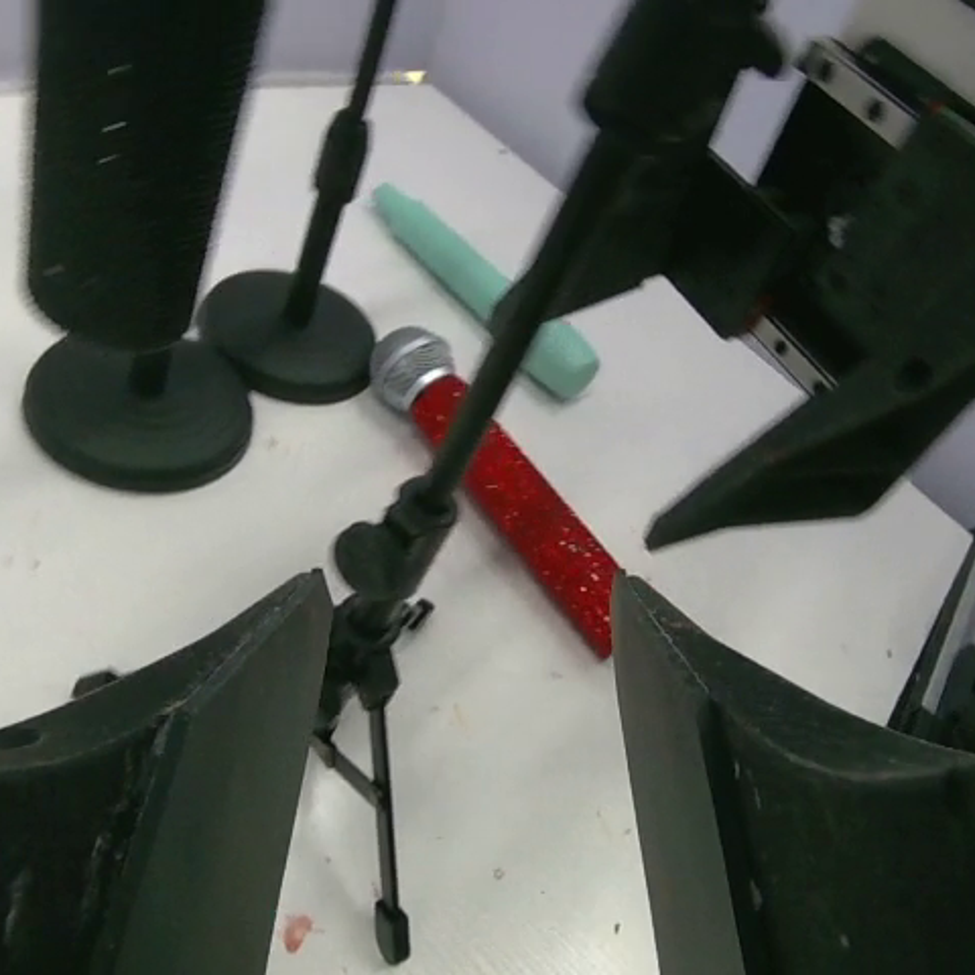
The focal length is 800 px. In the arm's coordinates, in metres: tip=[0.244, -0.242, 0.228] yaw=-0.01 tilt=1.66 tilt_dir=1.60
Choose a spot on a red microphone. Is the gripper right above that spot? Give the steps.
Red microphone: at (413, 376)
Where the gripper would land: (273, 935)
Gap right in the image: about 0.013 m
Gap up in the image: about 0.285 m
Image right, in the arm's axes = (cos(yaw), sin(yaw)) = (cos(-0.01), sin(-0.01)) = (1.000, -0.010)
Image up, in the arm's axes = (-sin(yaw), cos(yaw)) = (0.010, 1.000)
Move = gap right * image right + gap up * image up = 0.013 * (1.000, -0.010) + 0.285 * (0.010, 1.000) = (0.016, 0.285) m
New position = tip + move = (0.244, -0.242) + (0.016, 0.285) = (0.260, 0.043) m
Length of the move = sqrt(0.016^2 + 0.285^2) = 0.285 m
Lined up (within 0.02 m)? 0.285 >= 0.02, so no
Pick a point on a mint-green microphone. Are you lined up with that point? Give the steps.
Mint-green microphone: at (563, 364)
Where the gripper would land: (273, 935)
Gap right in the image: about 0.115 m
Gap up in the image: about 0.359 m
Image right, in the arm's axes = (cos(yaw), sin(yaw)) = (cos(-0.01), sin(-0.01)) = (1.000, -0.010)
Image up, in the arm's axes = (-sin(yaw), cos(yaw)) = (0.010, 1.000)
Move = gap right * image right + gap up * image up = 0.115 * (1.000, -0.010) + 0.359 * (0.010, 1.000) = (0.119, 0.358) m
New position = tip + move = (0.244, -0.242) + (0.119, 0.358) = (0.363, 0.116) m
Length of the move = sqrt(0.119^2 + 0.358^2) = 0.377 m
Lined up (within 0.02 m)? 0.377 >= 0.02, so no
